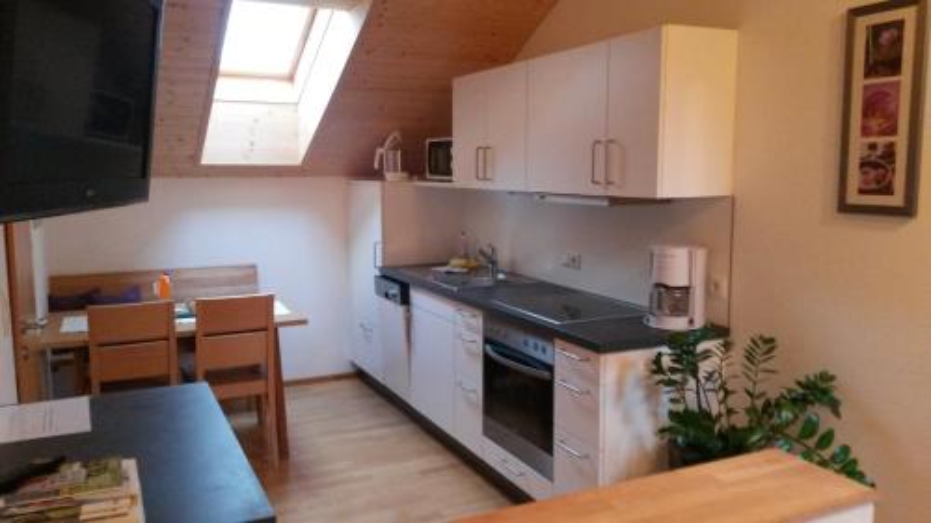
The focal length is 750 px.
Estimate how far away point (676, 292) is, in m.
2.975
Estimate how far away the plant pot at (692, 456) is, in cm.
275.0
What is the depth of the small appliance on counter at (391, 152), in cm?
502.0
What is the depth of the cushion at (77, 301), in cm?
457.8
